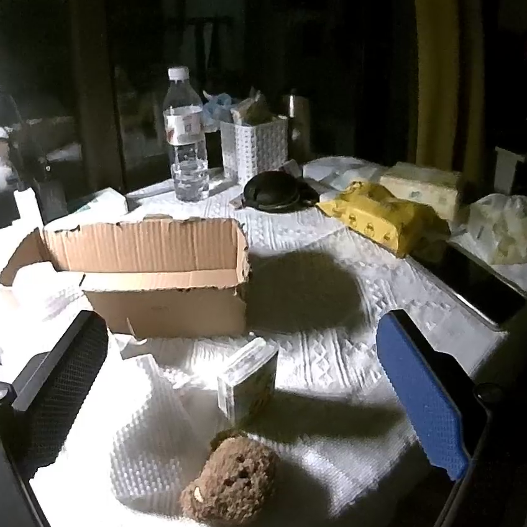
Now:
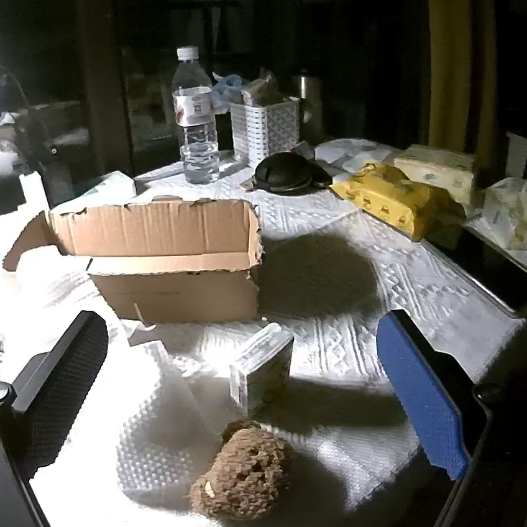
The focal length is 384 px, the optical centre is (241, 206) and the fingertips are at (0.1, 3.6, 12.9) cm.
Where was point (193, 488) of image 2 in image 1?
[183, 493]
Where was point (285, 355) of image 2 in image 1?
[270, 367]
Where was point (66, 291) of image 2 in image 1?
[61, 306]
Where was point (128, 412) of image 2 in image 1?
[121, 421]
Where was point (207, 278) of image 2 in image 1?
[197, 294]
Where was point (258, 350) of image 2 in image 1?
[244, 363]
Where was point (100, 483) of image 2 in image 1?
[94, 489]
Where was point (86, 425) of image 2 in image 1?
[80, 434]
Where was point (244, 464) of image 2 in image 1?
[231, 471]
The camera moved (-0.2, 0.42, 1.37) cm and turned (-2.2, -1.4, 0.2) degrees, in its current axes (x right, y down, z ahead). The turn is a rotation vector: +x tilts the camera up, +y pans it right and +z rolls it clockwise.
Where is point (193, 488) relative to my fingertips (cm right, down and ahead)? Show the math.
Match in image 1: (183, 493)
Lens distortion: too large to triangulate
Depth by eye ≈ 18.8 cm
Right of the camera ≈ -2.9 cm
Down from the camera ≈ 17.4 cm
From the fingertips = (right, down, depth) − fingertips = (-2.9, 17.4, 18.8) − (0.1, 3.6, 12.9) = (-3.0, 13.8, 5.9) cm
Would the fingertips close on that exact spot? no
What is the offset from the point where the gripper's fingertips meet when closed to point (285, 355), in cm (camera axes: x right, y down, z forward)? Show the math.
Match in image 1: (270, 367)
Lens distortion: too large to triangulate
Depth by eye ≈ 24.9 cm
Right of the camera ≈ 3.1 cm
Down from the camera ≈ 10.3 cm
From the fingertips = (right, down, depth) − fingertips = (3.1, 10.3, 24.9) − (0.1, 3.6, 12.9) = (3.0, 6.7, 12.0) cm
Would the fingertips close on that exact spot? no
